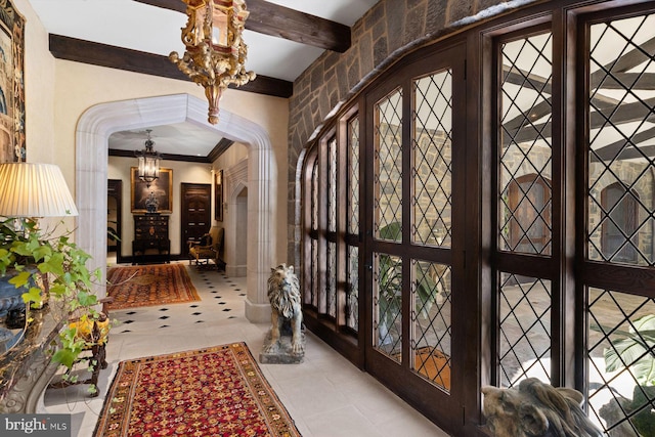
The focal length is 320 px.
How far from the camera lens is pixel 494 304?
1.89 metres

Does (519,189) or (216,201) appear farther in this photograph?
(216,201)

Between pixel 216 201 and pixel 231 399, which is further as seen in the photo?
pixel 216 201

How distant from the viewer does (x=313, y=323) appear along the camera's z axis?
3.83 metres

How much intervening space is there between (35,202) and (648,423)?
3.23 m

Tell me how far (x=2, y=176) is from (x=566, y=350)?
3122 millimetres

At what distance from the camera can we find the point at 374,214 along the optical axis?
283 cm

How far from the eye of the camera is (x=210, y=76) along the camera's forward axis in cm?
175

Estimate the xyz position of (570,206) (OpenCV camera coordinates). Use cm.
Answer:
(117, -6, 155)

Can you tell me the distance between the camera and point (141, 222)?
8.91 m

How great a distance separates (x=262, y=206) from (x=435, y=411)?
117 inches

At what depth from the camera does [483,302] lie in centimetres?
187

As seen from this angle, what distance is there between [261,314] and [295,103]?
275cm

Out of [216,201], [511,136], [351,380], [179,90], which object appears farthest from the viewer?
[216,201]

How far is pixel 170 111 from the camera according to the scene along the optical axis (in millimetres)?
3750

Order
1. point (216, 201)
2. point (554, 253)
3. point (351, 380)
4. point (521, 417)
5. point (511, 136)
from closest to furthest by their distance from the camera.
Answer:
point (521, 417)
point (554, 253)
point (511, 136)
point (351, 380)
point (216, 201)

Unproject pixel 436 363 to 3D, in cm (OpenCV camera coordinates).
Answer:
(85, 114, 251)

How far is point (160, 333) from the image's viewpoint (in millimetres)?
3793

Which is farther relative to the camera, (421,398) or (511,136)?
(421,398)

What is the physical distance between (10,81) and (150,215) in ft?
24.1

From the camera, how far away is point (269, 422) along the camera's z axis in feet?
7.10

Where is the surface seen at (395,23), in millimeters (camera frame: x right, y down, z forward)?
(497, -1426, 2340)

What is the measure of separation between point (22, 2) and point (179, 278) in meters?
5.38
